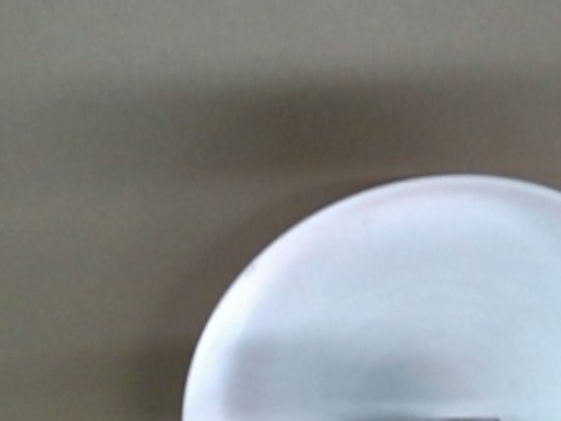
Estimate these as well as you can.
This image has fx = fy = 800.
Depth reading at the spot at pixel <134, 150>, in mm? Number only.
271

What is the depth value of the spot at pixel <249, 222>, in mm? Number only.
276

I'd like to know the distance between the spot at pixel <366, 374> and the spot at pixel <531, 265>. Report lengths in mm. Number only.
70

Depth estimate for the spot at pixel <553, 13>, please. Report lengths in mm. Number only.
259

